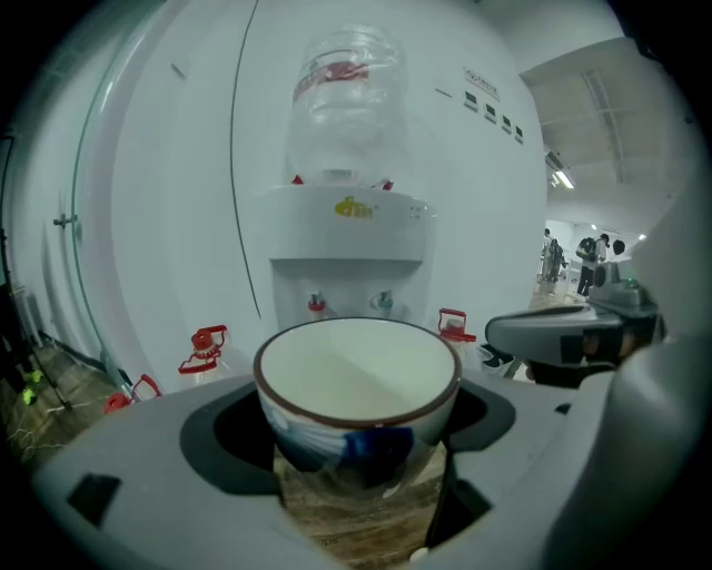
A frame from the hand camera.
**The spot at pixel <424, 285> — depth? Tell me briefly.**
It's about 11.6 inches away.

**How much distance separates the camera from the spot at pixel <376, 296>? Tell me briefly.**
Its depth is about 10.9 inches.

**How far into the scene is the spot at pixel <308, 248>, counting from the camera? Tell me briefly.**
Roughly 8.6 inches.

**For this image, is the spot at pixel <362, 203> less than 17 inches away from the camera? Yes or no?**
yes

**camera to the spot at pixel <275, 326> distance pls
Tell me briefly.**
Maybe 10.2 inches.

**The spot at pixel <226, 223>: how much farther than the spot at pixel <303, 147>? Tell me briefly.**
My estimate is 5.7 inches.

**Any idea how far the spot at pixel <308, 248> is from the spot at pixel <424, 285>? Tell me briefly.**
I get 8.2 inches.

